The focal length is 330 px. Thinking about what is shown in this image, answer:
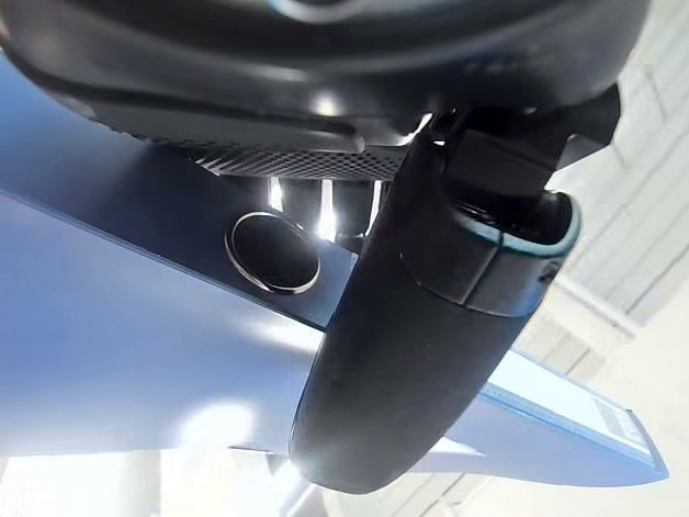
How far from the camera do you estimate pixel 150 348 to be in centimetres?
9.8

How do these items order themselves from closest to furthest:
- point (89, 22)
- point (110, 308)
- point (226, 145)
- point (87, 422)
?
point (89, 22) → point (226, 145) → point (110, 308) → point (87, 422)

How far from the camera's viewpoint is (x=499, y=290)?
0.160 feet

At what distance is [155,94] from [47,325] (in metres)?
0.079

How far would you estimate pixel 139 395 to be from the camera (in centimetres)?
11.0

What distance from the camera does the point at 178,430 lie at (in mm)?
119

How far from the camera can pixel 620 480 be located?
0.516 ft

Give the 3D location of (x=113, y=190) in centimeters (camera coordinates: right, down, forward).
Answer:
(-5.5, -1.6, 8.2)

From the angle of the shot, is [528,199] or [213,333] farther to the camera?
[213,333]

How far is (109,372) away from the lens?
10.4 cm

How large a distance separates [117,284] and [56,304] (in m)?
0.020

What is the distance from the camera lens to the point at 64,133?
0.082 metres

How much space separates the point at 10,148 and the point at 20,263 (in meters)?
0.026

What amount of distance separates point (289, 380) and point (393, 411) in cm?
4.7

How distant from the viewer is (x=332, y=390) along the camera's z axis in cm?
6.7

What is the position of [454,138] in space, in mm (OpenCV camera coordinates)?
(16, -18, 49)

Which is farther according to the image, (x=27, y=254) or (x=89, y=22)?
(x=27, y=254)

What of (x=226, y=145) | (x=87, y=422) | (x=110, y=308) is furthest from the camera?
(x=87, y=422)

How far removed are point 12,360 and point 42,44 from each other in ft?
0.320

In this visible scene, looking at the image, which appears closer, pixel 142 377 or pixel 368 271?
pixel 368 271

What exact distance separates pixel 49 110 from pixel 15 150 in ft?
0.050

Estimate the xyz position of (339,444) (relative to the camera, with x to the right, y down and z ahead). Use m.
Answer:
(-0.001, 0.042, 0.073)

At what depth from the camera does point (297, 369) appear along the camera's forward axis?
99mm
